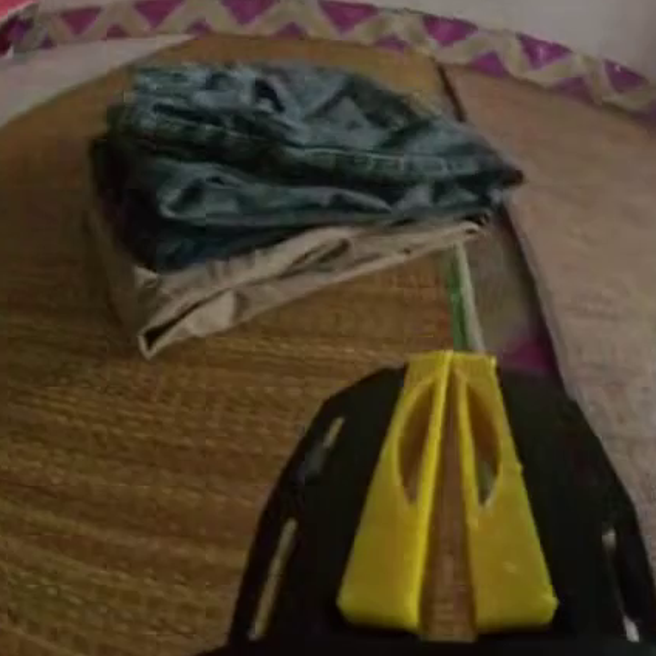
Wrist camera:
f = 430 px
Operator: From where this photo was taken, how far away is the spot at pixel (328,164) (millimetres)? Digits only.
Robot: 431
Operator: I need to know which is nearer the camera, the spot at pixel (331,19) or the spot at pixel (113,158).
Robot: spot at pixel (113,158)
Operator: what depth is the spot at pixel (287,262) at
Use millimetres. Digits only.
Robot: 452
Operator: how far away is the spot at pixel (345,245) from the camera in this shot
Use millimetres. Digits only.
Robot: 504
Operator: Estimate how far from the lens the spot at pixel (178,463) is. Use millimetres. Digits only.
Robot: 332
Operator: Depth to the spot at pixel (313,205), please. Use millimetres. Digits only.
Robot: 458
